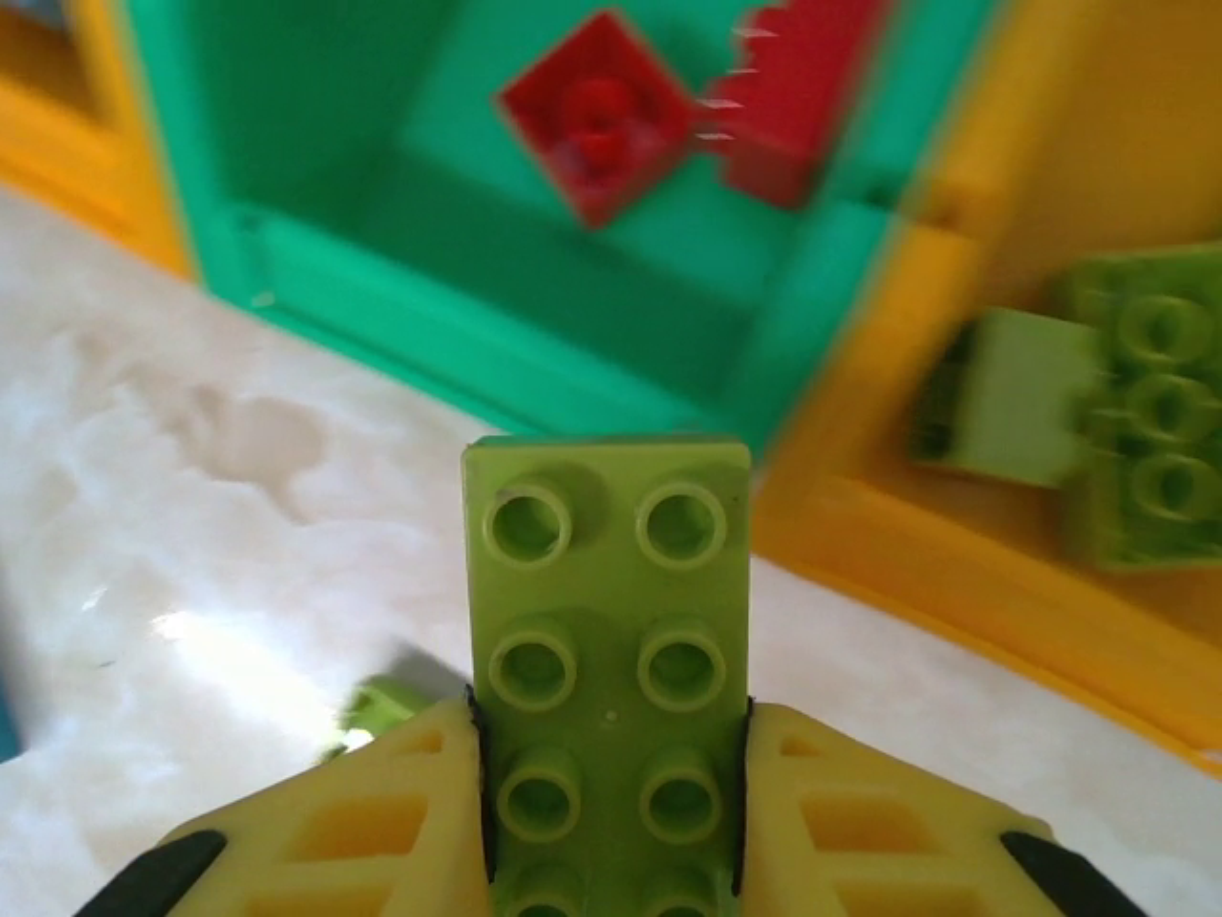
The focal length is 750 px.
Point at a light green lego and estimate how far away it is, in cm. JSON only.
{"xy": [1148, 495], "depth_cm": 15.1}
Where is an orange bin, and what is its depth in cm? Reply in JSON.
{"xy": [1083, 132], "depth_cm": 17.1}
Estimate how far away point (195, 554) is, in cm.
19.6
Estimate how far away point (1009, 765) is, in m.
0.176
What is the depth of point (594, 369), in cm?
13.9
